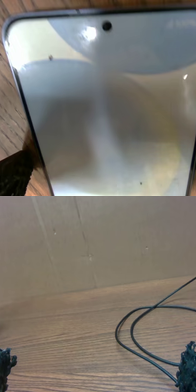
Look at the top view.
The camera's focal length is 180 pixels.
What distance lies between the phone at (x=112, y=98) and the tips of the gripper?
4.2 centimetres in a straight line.

